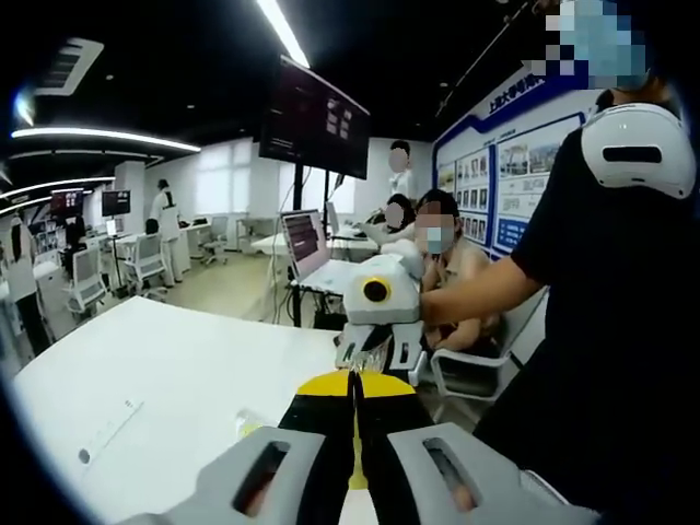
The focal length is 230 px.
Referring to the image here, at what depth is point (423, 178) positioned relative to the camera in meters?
4.214

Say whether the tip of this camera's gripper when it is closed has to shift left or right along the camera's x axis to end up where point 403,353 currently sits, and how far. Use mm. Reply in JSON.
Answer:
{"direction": "right", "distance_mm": 52}

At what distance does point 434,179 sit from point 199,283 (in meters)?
4.404

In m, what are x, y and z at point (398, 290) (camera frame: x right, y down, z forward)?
(0.042, 0.026, 0.215)

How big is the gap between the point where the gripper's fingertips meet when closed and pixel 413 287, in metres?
0.120

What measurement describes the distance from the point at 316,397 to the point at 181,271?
13.186 ft

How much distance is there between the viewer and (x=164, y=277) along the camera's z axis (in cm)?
253.9

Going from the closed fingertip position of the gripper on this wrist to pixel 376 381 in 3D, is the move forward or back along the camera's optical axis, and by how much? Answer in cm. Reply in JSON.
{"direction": "back", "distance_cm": 3.7}

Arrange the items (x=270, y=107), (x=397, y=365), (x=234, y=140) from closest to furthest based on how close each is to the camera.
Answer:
(x=397, y=365) < (x=270, y=107) < (x=234, y=140)

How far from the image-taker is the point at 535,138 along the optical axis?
1146mm

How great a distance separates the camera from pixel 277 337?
0.621 metres

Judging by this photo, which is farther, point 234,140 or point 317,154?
point 234,140

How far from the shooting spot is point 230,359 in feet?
1.623

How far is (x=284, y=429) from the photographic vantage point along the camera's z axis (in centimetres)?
5.6

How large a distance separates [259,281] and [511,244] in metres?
3.170

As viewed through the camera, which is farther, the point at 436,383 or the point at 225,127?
the point at 225,127

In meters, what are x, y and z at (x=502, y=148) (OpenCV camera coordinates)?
(1.394, -1.072, 1.654)

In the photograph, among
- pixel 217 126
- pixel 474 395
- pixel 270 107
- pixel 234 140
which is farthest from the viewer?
pixel 234 140

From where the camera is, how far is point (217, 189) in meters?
4.255

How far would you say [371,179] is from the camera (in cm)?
437.1

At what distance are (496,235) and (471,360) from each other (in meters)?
1.665

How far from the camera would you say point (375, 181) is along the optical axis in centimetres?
437.5

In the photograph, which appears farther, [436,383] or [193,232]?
[193,232]

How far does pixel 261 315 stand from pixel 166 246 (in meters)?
1.846

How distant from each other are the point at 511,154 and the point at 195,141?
18.911ft

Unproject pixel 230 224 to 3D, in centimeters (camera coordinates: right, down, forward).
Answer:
(-262.9, -79.7, 437.9)

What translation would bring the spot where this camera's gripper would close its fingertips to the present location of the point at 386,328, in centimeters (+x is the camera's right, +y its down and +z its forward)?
(3.7, 2.1, 11.6)
